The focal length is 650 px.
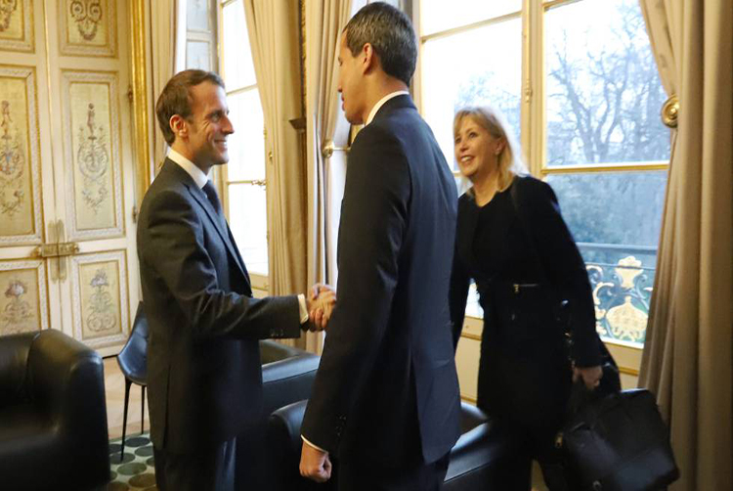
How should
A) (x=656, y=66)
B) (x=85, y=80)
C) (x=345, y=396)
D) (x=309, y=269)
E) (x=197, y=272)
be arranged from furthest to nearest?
(x=85, y=80) → (x=309, y=269) → (x=656, y=66) → (x=197, y=272) → (x=345, y=396)

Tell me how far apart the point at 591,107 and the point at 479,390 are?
120cm

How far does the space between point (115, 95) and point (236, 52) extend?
49.1 inches

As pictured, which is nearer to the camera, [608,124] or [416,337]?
[416,337]

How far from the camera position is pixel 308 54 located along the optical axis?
11.5ft

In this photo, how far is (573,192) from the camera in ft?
8.52

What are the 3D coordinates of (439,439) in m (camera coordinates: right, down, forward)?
(0.15, 0.41, 1.37)

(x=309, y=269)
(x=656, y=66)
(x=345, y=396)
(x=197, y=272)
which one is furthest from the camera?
(x=309, y=269)

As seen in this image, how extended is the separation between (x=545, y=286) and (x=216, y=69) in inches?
151

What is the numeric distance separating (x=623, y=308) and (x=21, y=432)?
243 centimetres

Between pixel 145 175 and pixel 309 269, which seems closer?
pixel 309 269

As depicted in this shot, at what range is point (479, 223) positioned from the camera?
201cm

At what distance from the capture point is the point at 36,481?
265cm

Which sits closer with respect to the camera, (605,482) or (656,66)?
(605,482)

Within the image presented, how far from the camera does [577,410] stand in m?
1.85

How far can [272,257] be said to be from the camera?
3967 millimetres

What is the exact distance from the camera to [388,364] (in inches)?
51.9

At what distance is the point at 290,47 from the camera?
148 inches

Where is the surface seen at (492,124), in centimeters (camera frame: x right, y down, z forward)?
(40, -38, 207)

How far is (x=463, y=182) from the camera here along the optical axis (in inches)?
87.6

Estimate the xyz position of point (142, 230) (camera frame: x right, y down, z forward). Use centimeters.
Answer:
(-59, -4, 171)

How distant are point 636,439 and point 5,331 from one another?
486cm

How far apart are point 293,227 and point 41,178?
255 centimetres
